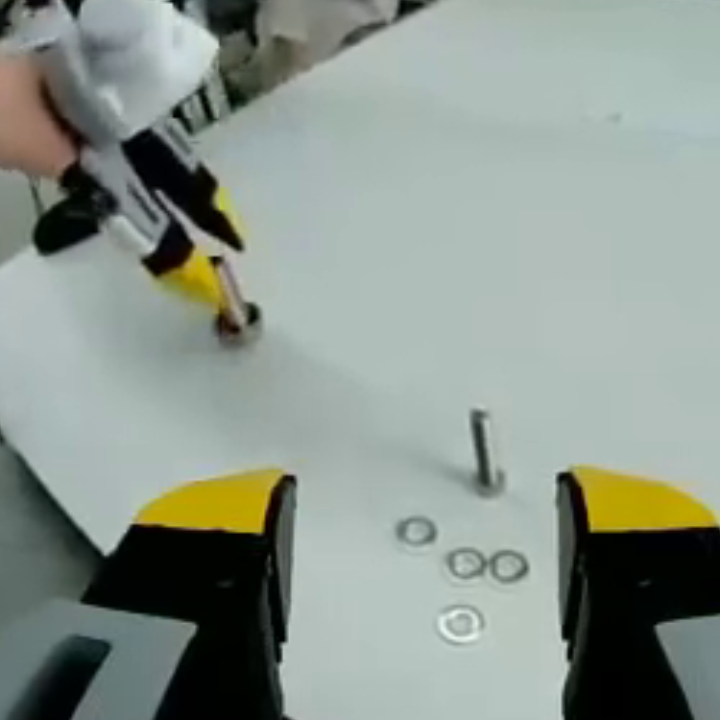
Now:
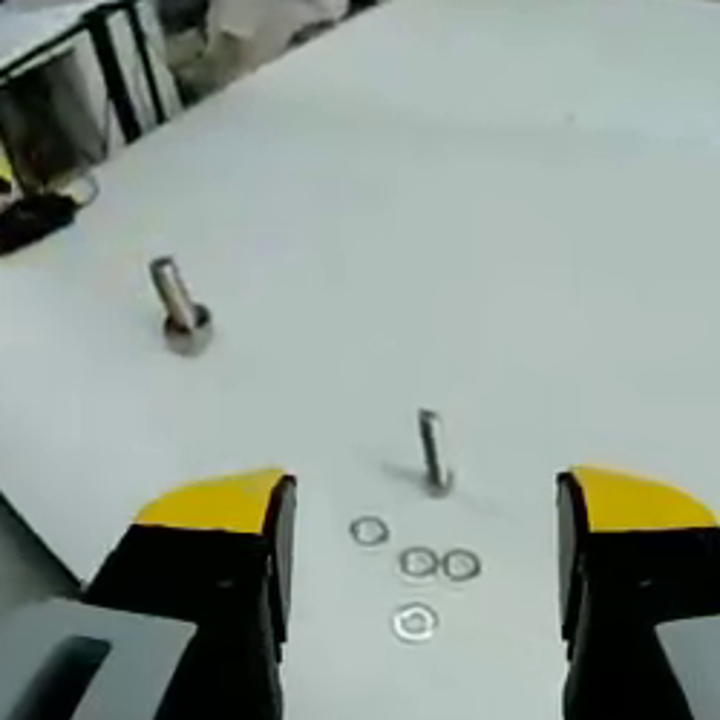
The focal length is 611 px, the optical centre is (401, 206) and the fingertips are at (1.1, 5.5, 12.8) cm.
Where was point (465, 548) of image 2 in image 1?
[513, 549]
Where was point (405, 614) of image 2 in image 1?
[451, 615]
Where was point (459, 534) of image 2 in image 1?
[508, 534]
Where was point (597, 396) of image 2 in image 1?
[644, 396]
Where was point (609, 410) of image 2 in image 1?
[655, 410]
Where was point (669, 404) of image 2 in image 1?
[711, 406]
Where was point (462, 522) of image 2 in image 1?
[511, 523]
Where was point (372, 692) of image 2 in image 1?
[415, 693]
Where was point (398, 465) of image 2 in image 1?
[449, 465]
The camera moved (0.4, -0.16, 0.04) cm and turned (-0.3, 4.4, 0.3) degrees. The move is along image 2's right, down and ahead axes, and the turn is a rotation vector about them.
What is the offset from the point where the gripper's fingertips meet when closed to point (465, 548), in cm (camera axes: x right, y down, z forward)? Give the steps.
Same point in image 1: (513, 549)
Lens distortion: too large to triangulate
Depth ≈ 26.0 cm
Right of the camera ≈ 3.1 cm
Down from the camera ≈ 16.5 cm
From the fingertips = (right, down, depth) - fingertips = (3.1, 16.5, 26.0) - (1.1, 5.5, 12.8) = (2.0, 11.0, 13.2) cm
If I closed now, would that point be between the fingertips? no
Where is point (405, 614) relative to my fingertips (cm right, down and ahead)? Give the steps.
Same point in image 1: (451, 615)
Lens distortion: too large to triangulate
Depth ≈ 23.4 cm
Right of the camera ≈ 0.2 cm
Down from the camera ≈ 18.7 cm
From the fingertips = (right, down, depth) - fingertips = (0.2, 18.7, 23.4) - (1.1, 5.5, 12.8) = (-0.9, 13.2, 10.6) cm
If I closed now, would that point be between the fingertips? no
